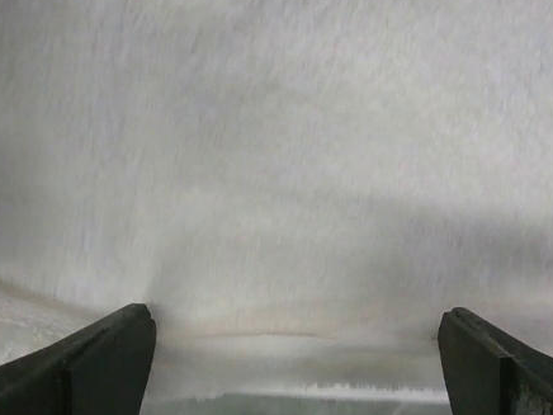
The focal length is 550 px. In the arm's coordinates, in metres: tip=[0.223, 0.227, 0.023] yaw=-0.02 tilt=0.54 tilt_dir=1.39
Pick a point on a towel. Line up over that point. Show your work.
Towel: at (305, 147)
Where the gripper would land: (293, 300)
Offset right in the image ≈ 0.004 m
Offset up in the image ≈ 0.045 m
Image right, in the arm's axes = (cos(yaw), sin(yaw)) = (cos(-0.02), sin(-0.02)) = (1.000, -0.020)
Image up, in the arm's axes = (-sin(yaw), cos(yaw)) = (0.020, 1.000)
Move = offset right * image right + offset up * image up = 0.004 * (1.000, -0.020) + 0.045 * (0.020, 1.000) = (0.005, 0.045) m
Target = tip + move = (0.223, 0.227) + (0.005, 0.045) = (0.228, 0.272) m
Length of the move = sqrt(0.005^2 + 0.045^2) = 0.045 m
Lined up before the move (within 0.02 m)? 0.045 >= 0.02, so no
